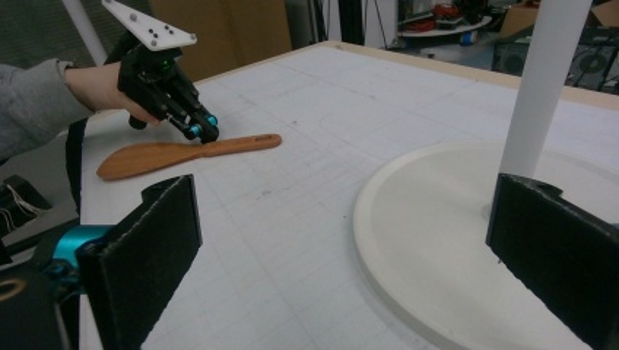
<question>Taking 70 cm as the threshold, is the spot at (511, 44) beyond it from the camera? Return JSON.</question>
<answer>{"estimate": true}</answer>
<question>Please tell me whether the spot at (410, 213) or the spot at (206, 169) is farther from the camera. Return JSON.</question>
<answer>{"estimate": "spot at (206, 169)"}</answer>
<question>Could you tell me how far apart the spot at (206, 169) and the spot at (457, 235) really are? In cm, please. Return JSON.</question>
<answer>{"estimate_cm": 26.2}</answer>
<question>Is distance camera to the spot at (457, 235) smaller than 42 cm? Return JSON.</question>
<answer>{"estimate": true}</answer>
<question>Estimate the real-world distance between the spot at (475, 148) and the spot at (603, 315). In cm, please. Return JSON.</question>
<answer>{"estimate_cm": 25.3}</answer>
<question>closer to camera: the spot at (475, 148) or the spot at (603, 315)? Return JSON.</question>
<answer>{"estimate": "spot at (603, 315)"}</answer>
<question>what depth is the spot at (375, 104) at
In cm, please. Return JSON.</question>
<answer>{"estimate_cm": 42.7}</answer>
